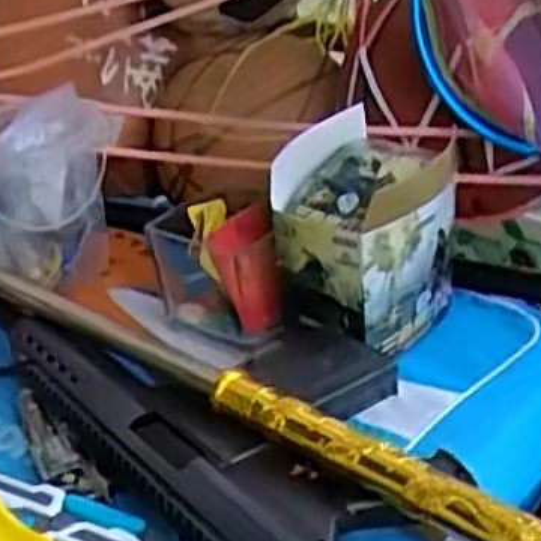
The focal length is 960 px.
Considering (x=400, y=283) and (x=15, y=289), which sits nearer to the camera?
(x=400, y=283)

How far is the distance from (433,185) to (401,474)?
0.23 meters

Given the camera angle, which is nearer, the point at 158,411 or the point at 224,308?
the point at 158,411

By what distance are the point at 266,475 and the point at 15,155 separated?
0.35m

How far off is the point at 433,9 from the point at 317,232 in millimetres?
208

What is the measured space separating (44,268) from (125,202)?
0.533 ft

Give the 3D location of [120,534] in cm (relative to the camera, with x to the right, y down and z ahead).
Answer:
(-8.7, 15.3, 55.1)

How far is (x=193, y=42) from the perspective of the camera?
3.114 feet

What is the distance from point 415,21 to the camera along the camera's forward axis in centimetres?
74.4

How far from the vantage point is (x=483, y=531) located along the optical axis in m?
0.47

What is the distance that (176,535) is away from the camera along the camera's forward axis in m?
0.56

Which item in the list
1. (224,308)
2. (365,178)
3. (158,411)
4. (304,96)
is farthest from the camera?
(304,96)

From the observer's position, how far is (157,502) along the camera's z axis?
1.832 ft

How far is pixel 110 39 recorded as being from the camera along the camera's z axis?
3.088 ft

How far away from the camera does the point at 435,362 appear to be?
737 mm

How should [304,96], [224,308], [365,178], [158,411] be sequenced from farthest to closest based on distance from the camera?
[304,96], [224,308], [365,178], [158,411]

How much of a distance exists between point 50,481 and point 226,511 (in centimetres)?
15.1

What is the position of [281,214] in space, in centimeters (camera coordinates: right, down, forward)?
(0.8, -4.0, 69.0)

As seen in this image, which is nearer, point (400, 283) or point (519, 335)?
point (400, 283)

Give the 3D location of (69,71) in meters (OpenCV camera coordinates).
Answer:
(-0.196, -0.194, 0.937)

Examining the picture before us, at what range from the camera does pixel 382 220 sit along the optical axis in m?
0.65

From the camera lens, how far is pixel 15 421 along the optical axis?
69.8cm

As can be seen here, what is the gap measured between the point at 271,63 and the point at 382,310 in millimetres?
374
